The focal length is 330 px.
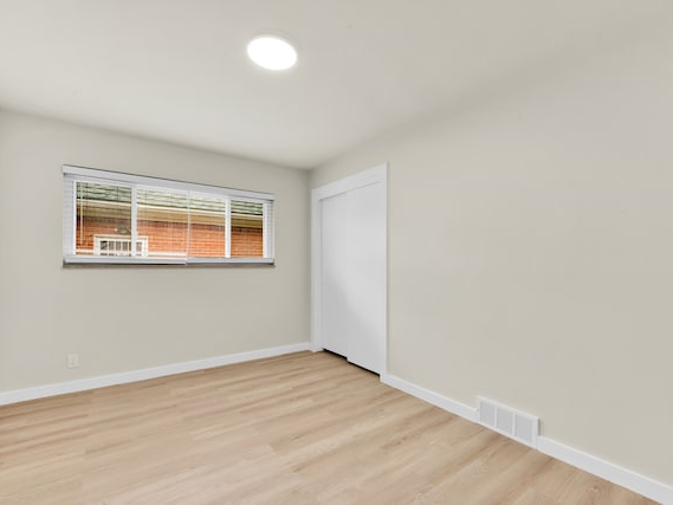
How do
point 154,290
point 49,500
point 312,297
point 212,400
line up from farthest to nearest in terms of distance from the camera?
point 312,297 → point 154,290 → point 212,400 → point 49,500

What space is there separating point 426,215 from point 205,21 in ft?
6.75

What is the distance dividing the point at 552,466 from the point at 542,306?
92 cm

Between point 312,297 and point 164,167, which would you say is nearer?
point 164,167

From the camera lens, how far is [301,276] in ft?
14.4

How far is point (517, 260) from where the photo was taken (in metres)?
2.22

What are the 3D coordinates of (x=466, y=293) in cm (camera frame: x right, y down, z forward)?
(100, 32, 251)

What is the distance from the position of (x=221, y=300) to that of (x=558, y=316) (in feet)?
10.5

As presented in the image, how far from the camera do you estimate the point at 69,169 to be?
9.48 ft

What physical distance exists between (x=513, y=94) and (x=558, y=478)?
2.38 metres

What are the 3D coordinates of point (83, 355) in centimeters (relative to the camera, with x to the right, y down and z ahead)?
(-229, 93, 295)

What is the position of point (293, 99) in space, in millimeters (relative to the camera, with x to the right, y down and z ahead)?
(-330, -1177, 2518)

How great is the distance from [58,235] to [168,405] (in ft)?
5.79

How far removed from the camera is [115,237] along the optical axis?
125 inches

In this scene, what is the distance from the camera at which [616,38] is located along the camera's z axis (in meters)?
1.77

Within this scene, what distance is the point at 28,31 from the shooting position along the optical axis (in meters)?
1.78

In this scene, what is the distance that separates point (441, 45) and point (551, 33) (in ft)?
1.88

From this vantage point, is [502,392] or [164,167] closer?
[502,392]

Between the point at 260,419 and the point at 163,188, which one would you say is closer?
the point at 260,419

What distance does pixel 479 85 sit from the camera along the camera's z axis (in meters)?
2.30

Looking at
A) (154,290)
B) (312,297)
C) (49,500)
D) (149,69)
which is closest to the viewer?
(49,500)

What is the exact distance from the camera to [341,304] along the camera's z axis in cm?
394

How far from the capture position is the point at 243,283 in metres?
3.89
